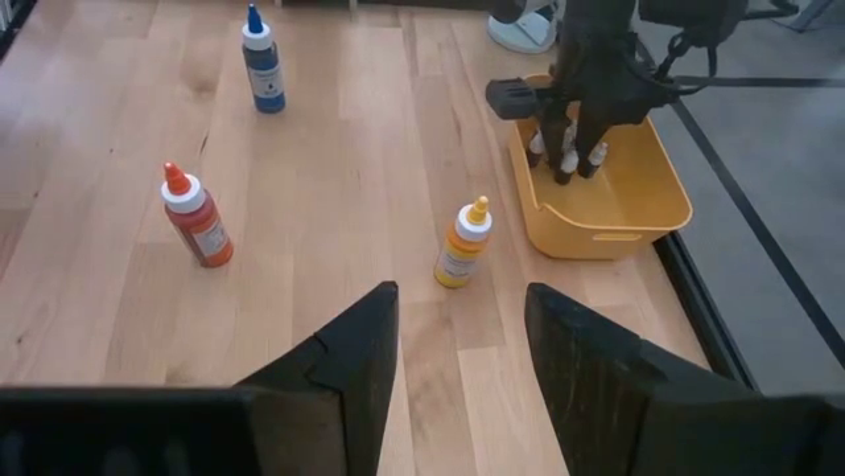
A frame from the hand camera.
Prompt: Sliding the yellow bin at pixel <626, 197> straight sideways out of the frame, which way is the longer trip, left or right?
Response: left

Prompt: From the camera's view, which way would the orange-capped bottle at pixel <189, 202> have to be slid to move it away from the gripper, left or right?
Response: left

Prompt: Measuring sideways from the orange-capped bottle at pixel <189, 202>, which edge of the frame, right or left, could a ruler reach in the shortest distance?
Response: left

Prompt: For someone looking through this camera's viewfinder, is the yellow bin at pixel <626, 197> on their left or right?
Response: right

